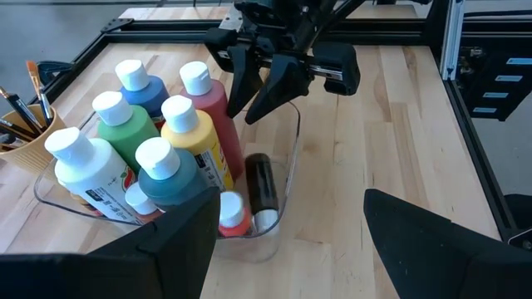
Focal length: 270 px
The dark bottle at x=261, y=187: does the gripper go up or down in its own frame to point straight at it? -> Down
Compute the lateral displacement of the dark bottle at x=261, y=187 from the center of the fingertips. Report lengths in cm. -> Left: 1.9 cm
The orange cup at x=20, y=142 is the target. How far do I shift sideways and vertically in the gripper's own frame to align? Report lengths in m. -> Left: 0.290 m, then down: 0.037 m
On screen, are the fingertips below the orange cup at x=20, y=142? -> Yes
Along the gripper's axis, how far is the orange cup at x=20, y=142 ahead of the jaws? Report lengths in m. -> 0.188 m
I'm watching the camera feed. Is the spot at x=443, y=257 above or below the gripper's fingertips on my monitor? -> Below
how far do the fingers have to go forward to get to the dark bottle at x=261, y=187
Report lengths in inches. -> 7.8 in
